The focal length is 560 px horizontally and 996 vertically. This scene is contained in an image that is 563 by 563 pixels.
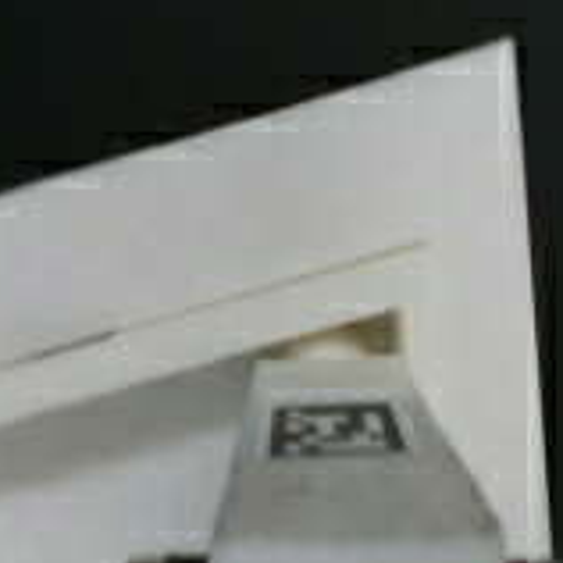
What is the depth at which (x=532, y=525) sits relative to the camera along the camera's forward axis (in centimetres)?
11.9

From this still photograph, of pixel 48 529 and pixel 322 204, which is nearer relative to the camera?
pixel 322 204

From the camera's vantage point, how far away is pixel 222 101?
147 mm

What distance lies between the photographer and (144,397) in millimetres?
152

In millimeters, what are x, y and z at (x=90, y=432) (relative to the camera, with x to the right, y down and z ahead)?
(-51, 23, 154)

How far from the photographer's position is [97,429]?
0.154m

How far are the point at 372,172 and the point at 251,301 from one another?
3.0cm

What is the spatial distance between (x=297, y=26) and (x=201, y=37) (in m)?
0.025

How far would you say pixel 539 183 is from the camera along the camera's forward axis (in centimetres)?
14.2

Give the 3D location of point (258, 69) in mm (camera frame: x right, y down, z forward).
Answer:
(-6, -31, 146)

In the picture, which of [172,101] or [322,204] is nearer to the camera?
[322,204]

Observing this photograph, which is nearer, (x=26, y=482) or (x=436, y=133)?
(x=436, y=133)

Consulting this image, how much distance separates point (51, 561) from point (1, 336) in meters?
0.048

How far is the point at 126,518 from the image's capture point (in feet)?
0.508

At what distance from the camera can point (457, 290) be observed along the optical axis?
117mm

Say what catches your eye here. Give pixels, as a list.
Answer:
- leg [347, 511]

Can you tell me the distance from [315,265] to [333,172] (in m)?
0.012

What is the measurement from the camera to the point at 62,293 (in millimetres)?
124
